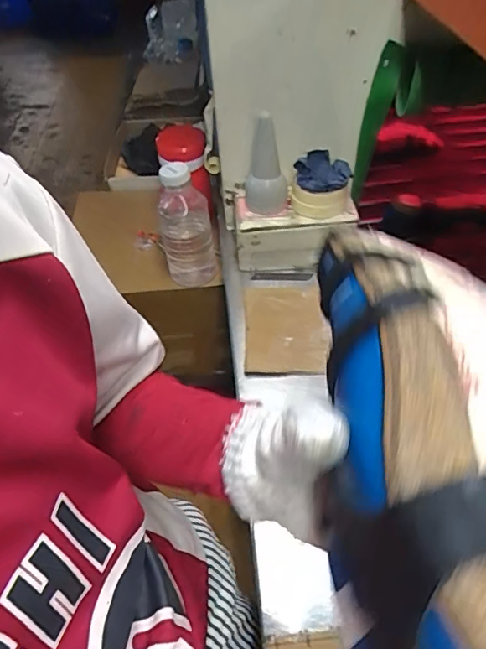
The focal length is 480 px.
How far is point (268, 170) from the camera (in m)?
0.71
